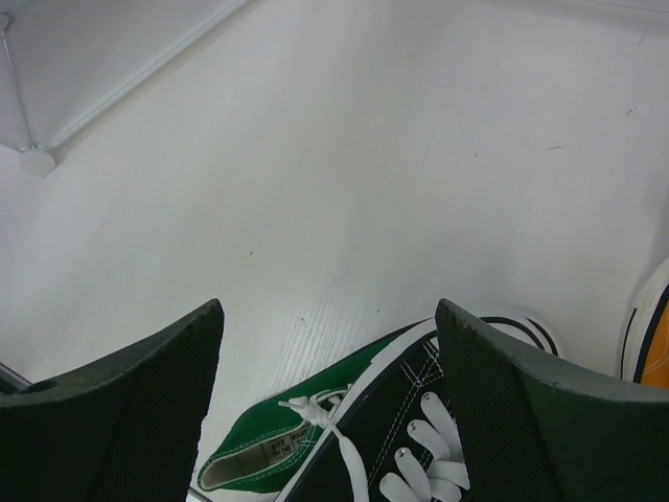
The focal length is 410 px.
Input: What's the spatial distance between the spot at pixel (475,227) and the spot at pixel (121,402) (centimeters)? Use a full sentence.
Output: A straight line from the spot at pixel (475,227) to the spot at pixel (121,402) would be 30.9 cm long.
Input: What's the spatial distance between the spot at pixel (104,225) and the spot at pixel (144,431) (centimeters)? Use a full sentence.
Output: A straight line from the spot at pixel (104,225) to the spot at pixel (144,431) would be 43.3 cm long.
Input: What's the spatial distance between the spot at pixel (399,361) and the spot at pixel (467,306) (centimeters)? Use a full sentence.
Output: A straight line from the spot at pixel (399,361) to the spot at pixel (467,306) would be 10.7 cm long.
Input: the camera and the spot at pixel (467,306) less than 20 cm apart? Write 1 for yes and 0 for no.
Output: 0
